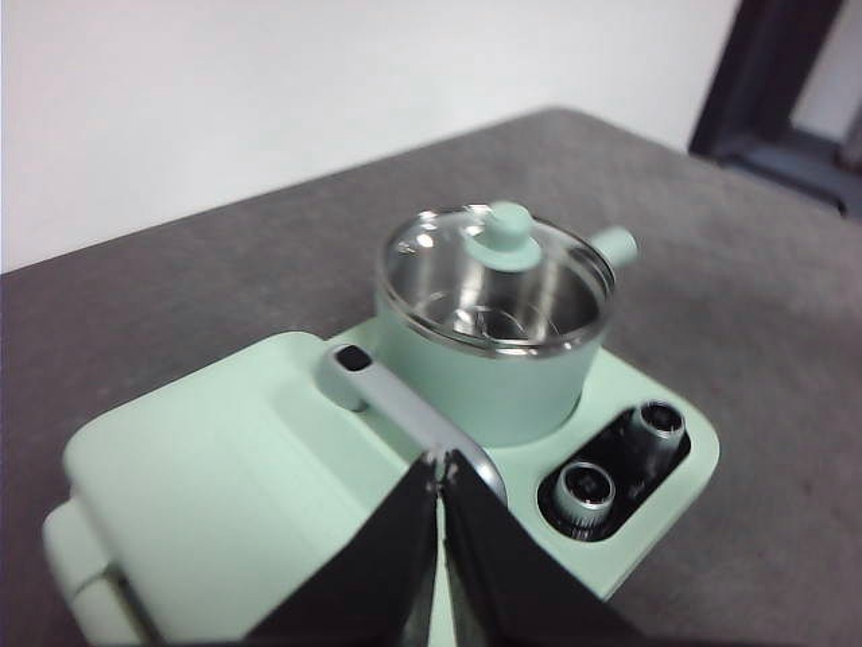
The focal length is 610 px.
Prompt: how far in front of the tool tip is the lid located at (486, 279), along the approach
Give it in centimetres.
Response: 34.7cm.

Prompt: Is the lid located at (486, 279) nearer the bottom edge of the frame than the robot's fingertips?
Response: No.

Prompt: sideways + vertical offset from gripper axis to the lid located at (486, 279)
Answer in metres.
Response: Right by 0.034m, then down by 0.061m.

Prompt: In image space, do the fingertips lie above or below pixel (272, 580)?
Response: Above.

